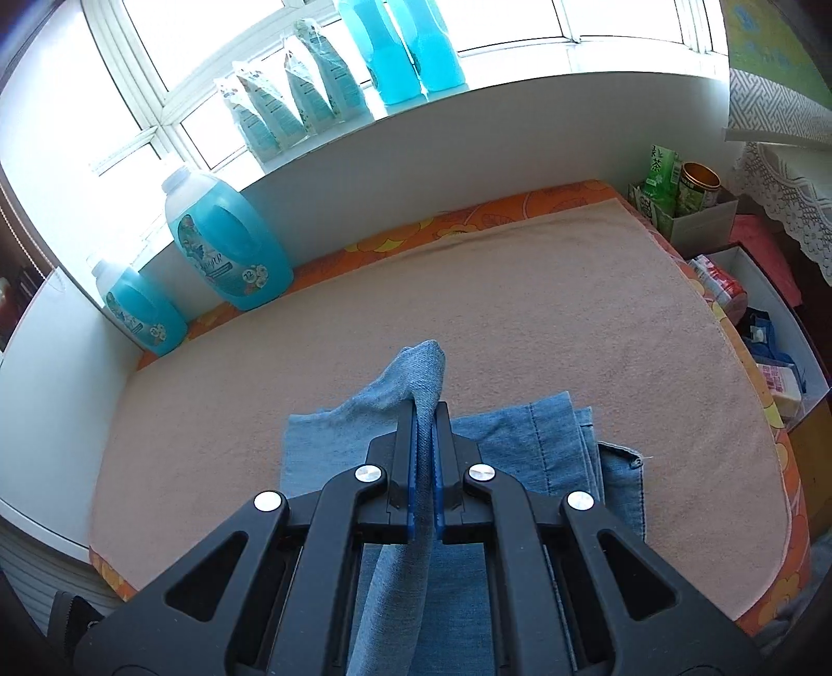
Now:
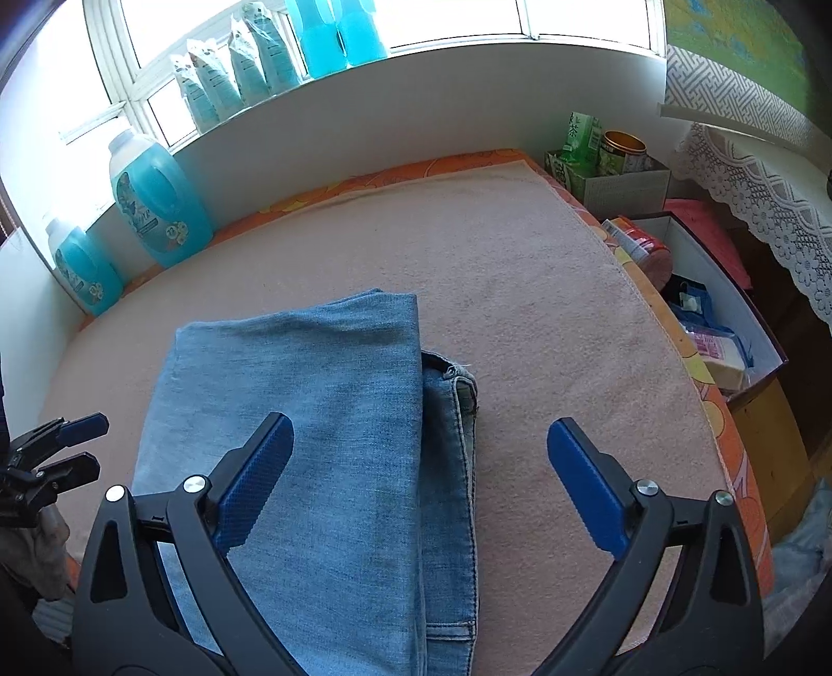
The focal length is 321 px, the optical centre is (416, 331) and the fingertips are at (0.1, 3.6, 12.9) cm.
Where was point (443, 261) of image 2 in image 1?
[580, 327]
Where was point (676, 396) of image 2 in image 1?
[759, 443]
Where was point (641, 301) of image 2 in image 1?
[736, 360]
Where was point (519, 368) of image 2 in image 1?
[658, 433]
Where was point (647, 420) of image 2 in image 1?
[741, 466]
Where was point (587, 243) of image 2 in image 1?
[691, 300]
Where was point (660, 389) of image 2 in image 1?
[749, 438]
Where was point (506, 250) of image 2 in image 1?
[631, 314]
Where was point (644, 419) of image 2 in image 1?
[739, 465]
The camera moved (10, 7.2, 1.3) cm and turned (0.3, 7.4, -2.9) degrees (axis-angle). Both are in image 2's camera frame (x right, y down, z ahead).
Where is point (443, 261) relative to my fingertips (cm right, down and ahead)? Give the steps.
In image 1: (580, 327)
Lens distortion: too large to triangulate
Depth ~ 30.3 cm
Right of the camera = (x - centre x) * depth / focal length = (443 - 416) * 30.3 / 321 = 2.5 cm
Down from the camera = (y - centre y) * depth / focal length = (261 - 331) * 30.3 / 321 = -6.6 cm
Offset = (right, down, depth) - fingertips = (2.5, -6.6, 30.3) - (0.1, 3.6, 12.9) = (2.4, -10.2, 17.4) cm
Would closing now pinch that exact spot? no
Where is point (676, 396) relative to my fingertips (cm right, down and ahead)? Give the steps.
In image 1: (759, 443)
Lens distortion: too large to triangulate
Depth ~ 16.7 cm
Right of the camera ~ 18.3 cm
Down from the camera ~ 4.6 cm
Offset = (right, down, depth) - fingertips = (18.3, 4.6, 16.7) - (0.1, 3.6, 12.9) = (18.2, 1.0, 3.8) cm
Would closing now pinch that exact spot? no
